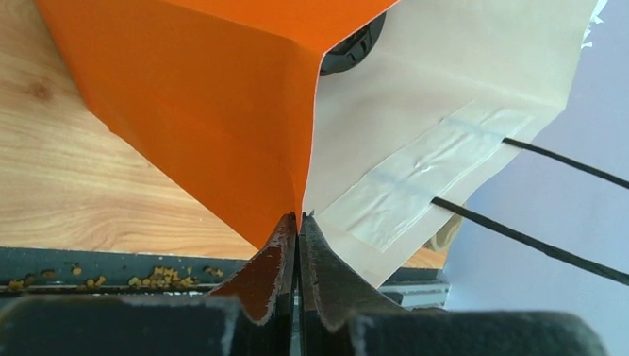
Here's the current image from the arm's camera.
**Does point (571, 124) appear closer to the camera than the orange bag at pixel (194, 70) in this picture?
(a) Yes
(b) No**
(b)

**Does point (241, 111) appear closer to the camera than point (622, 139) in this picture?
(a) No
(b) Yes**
(b)

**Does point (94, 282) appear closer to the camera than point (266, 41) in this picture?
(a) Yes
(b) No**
(b)

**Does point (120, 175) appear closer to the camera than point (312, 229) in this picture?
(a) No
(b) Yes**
(a)

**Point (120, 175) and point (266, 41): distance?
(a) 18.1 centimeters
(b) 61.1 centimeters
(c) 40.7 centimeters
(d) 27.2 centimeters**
(d)

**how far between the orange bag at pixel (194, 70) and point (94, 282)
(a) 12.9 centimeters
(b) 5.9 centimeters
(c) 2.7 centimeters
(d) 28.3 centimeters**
(d)

